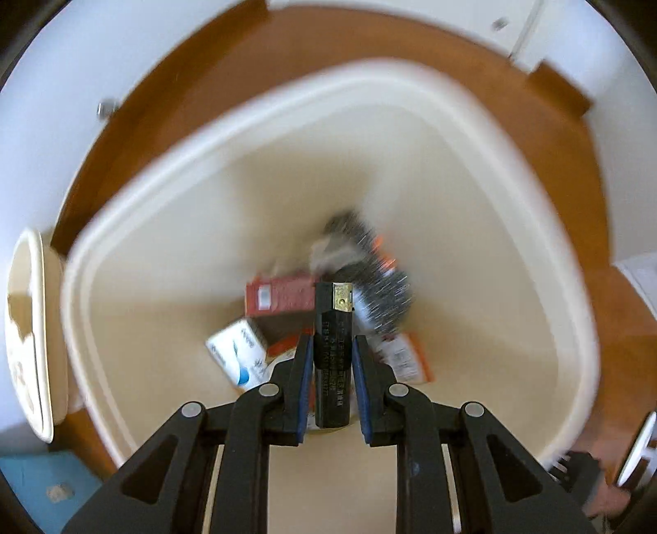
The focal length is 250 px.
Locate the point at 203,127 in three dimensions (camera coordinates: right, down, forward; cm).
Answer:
(-23.8, -28.9, 37.5)

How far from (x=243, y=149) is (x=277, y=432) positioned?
12.4 centimetres

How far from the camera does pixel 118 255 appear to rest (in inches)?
4.24

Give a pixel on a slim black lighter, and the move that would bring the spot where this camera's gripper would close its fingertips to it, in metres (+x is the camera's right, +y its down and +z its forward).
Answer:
[333, 349], offset (0.003, 0.000, -0.011)

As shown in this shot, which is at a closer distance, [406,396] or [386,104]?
[406,396]

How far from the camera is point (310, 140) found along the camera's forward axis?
0.407ft

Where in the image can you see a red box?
[279, 296]

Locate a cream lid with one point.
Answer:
(29, 337)

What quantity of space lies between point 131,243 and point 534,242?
209 millimetres

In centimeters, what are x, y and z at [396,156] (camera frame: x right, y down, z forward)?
(4.5, -8.0, 14.7)

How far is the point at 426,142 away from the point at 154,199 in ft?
0.499

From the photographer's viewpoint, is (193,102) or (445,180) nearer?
(445,180)

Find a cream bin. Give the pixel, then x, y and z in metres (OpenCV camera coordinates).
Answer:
(513, 173), at (0.081, -0.046, 0.080)

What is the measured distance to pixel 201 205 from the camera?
0.424ft

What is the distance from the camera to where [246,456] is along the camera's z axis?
4.9cm

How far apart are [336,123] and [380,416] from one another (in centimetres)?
13.6

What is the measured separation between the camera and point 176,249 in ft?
0.473

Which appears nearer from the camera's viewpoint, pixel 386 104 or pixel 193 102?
pixel 386 104

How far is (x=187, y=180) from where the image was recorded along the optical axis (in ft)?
0.356

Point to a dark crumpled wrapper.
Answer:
(370,263)

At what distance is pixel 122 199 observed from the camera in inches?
3.60

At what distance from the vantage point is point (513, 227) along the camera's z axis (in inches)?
3.78
